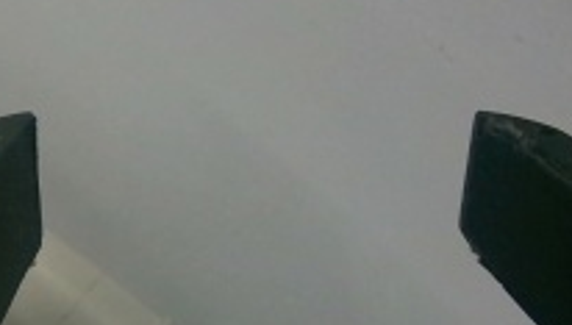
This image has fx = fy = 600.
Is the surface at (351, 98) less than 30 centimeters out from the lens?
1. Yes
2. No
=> 1.
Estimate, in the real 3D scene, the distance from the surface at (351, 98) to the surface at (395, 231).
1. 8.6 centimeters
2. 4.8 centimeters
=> 2.
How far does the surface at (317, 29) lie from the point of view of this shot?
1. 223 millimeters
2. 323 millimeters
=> 1.
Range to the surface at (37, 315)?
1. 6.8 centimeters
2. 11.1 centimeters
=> 2.
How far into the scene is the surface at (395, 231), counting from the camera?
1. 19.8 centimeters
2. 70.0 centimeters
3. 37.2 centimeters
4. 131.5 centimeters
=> 1.
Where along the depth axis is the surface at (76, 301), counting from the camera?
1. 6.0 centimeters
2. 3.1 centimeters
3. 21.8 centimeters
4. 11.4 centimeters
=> 4.
